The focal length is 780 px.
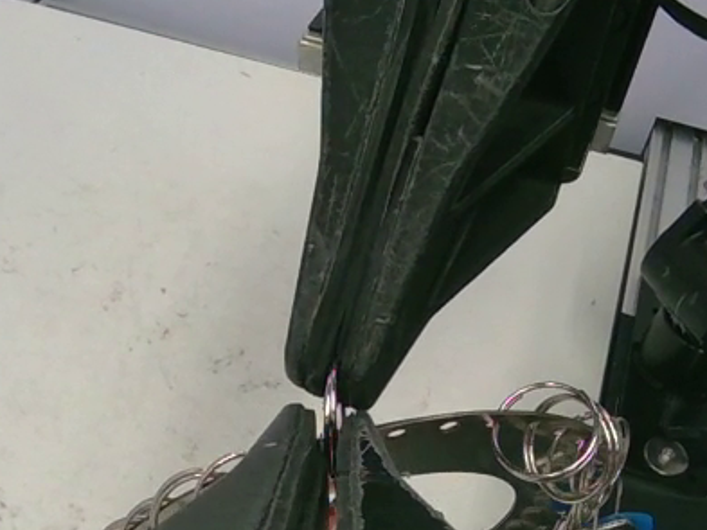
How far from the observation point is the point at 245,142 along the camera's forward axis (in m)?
0.733

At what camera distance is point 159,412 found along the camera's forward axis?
1.746 feet

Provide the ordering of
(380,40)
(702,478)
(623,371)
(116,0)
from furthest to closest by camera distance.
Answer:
(116,0) > (623,371) > (702,478) > (380,40)

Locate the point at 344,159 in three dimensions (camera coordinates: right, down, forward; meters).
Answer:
(-0.002, -0.018, 0.140)

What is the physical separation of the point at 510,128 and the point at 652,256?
1.294 ft

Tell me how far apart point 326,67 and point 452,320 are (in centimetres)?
47.4

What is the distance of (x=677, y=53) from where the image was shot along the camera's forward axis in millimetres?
734

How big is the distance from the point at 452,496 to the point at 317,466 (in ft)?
1.320

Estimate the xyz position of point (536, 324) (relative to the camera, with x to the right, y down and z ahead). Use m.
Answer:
(0.143, 0.047, 0.604)

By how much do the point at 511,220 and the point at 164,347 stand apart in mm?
438

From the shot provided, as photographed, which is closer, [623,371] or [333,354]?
[333,354]

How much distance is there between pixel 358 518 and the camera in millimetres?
87

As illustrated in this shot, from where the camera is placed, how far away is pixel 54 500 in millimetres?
482

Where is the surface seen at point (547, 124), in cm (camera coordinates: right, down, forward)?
(3.8, -2.7, 15.4)

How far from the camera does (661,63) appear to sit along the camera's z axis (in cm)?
74.6

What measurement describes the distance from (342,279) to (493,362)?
0.454 m

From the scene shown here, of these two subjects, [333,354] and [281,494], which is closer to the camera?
[281,494]

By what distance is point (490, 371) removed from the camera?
57.1cm

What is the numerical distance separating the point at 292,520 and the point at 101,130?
2.291 feet

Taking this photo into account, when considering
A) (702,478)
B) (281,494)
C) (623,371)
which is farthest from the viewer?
(623,371)

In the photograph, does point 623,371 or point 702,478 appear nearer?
point 702,478

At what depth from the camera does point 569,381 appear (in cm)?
57.0

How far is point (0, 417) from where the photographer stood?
52.1 cm
